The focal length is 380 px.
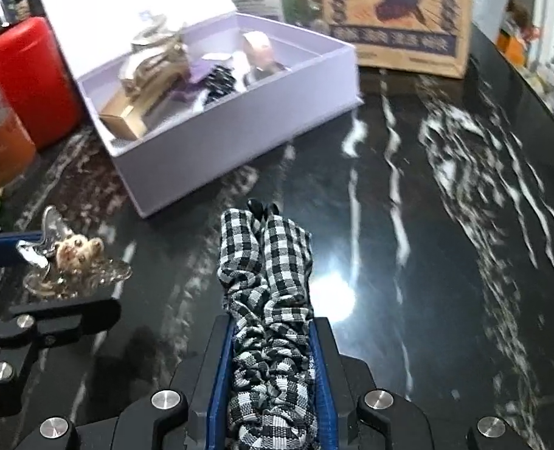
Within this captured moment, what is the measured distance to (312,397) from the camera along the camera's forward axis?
0.300 feet

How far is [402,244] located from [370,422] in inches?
6.37

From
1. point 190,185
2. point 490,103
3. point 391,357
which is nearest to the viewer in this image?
point 391,357

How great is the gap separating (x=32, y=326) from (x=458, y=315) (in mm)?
200

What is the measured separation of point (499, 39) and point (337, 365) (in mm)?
2063

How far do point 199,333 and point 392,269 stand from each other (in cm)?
11.7

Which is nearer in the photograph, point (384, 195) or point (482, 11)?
point (384, 195)

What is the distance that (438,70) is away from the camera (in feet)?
1.142

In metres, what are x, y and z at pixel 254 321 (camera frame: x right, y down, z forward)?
(-0.007, 0.029, 0.110)

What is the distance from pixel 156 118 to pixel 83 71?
130mm

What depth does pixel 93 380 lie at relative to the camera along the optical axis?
0.617ft

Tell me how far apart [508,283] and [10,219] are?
42.7cm

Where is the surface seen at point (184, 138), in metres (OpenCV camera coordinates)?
(-0.066, -0.062, 0.257)

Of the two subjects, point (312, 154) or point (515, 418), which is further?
point (312, 154)

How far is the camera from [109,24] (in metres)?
0.379

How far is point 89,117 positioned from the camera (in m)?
0.427

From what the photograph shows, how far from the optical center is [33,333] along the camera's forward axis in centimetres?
11.3

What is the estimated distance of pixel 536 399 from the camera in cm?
14.0

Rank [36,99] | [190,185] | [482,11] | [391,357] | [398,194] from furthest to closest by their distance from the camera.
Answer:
1. [482,11]
2. [36,99]
3. [190,185]
4. [398,194]
5. [391,357]

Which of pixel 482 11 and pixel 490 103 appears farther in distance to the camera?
pixel 482 11

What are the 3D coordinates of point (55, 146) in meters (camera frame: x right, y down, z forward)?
(-0.268, -0.096, 0.391)

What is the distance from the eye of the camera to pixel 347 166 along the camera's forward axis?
275 mm

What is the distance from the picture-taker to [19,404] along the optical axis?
94 mm
